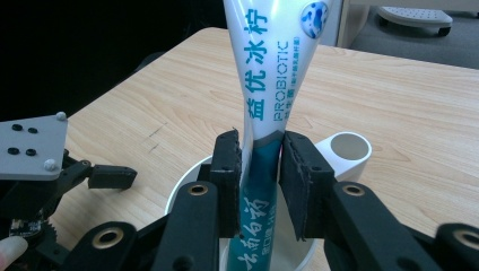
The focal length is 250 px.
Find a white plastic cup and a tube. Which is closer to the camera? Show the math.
White plastic cup: pixel (345, 149), depth ≈ 14.2 cm
Tube: pixel (277, 26), depth ≈ 7.6 cm
Compare the depths: 7.6 < 14.2
Closer: tube
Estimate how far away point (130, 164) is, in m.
0.276
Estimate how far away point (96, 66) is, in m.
1.288
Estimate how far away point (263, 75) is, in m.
0.082
